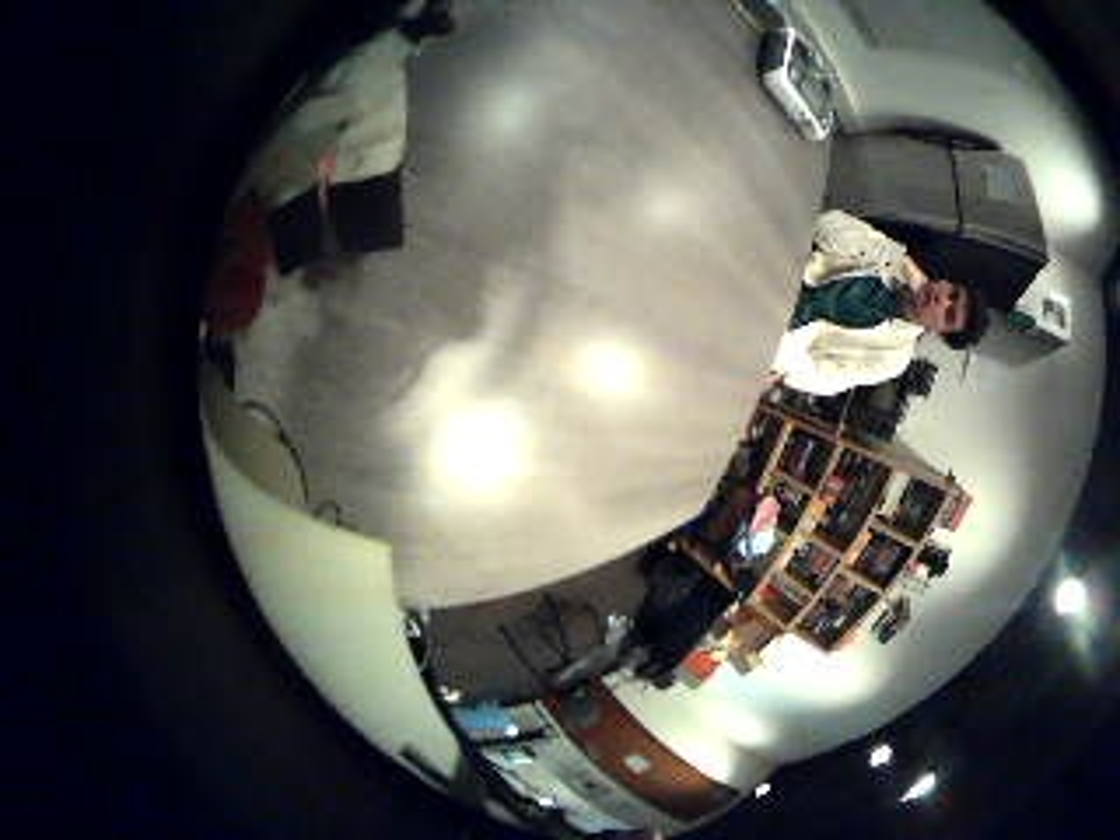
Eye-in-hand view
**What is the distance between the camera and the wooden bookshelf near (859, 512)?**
~1420 millimetres.

